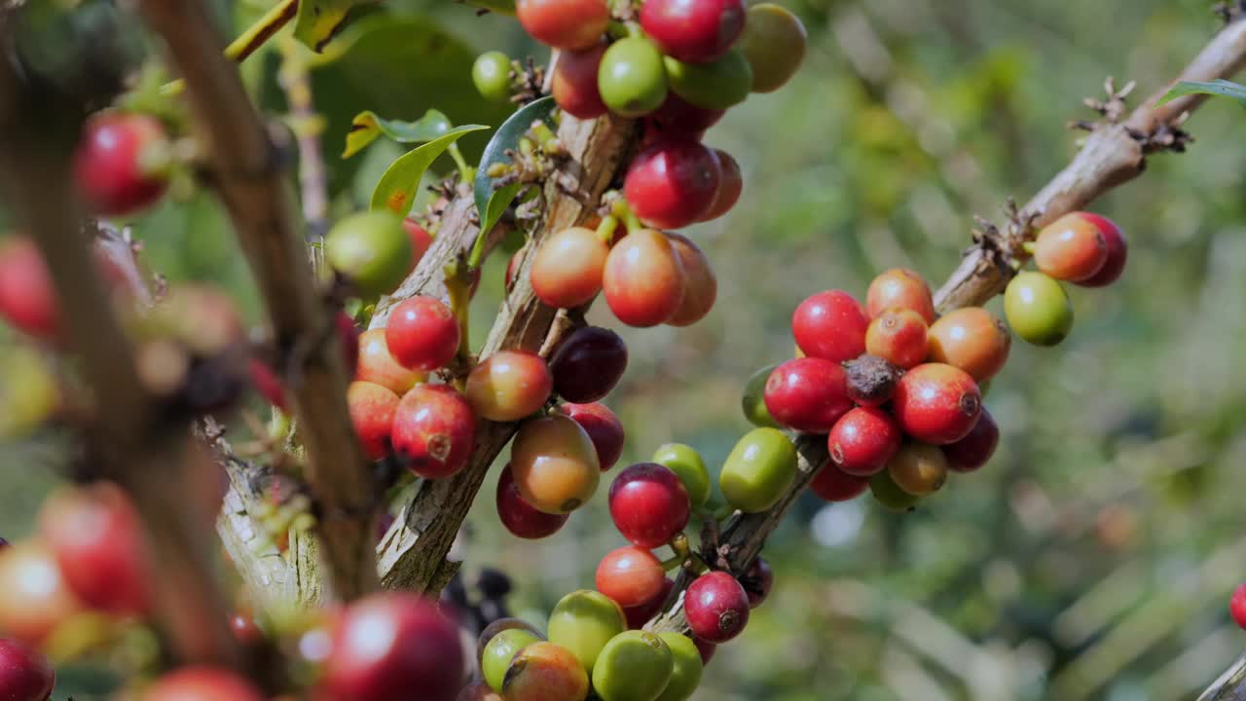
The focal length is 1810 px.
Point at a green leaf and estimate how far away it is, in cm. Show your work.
Pixel: (497, 155)
Opposite edges: (480, 230), (542, 97)
Span in pixels = sqrt((542 - 480)**2 + (230 - 97)**2) = 147 px
True span ~ 2.9 cm
Depth = focal length * true span / span in pixels = 1810 * 2.9 / 147 = 35.7 cm
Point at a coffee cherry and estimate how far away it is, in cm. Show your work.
Pixel: (98, 546)
Opposite edges: (67, 489), (133, 613)
Span in pixels = sqrt((133 - 67)**2 + (613 - 489)**2) = 140 px
True span ~ 1.7 cm
Depth = focal length * true span / span in pixels = 1810 * 1.7 / 140 = 22.0 cm
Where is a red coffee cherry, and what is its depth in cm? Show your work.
Pixel: (121, 163)
Opposite edges: (107, 216), (133, 114)
Span in pixels = sqrt((133 - 107)**2 + (216 - 114)**2) = 105 px
True span ~ 1.4 cm
Depth = focal length * true span / span in pixels = 1810 * 1.4 / 105 = 24.1 cm
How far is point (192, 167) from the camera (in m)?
0.230
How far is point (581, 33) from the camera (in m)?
0.333
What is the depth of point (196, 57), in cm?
21.7
